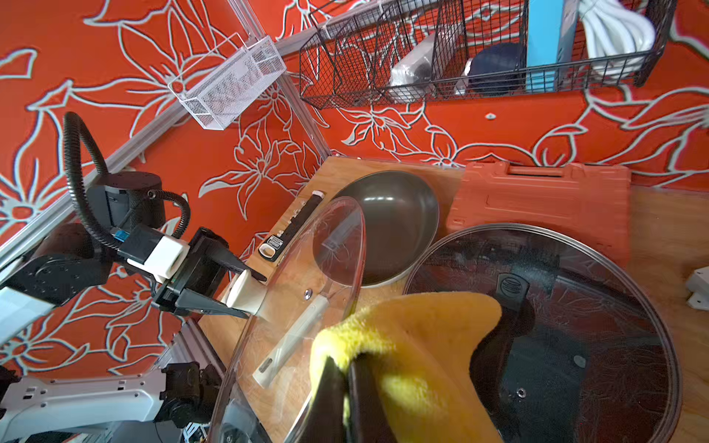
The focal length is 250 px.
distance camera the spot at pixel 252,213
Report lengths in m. 0.88 m
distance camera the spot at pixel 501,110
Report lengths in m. 0.53 m
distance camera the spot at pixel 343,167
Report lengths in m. 0.93 m
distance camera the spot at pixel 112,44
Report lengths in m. 0.56 m
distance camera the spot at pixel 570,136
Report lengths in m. 0.49 m
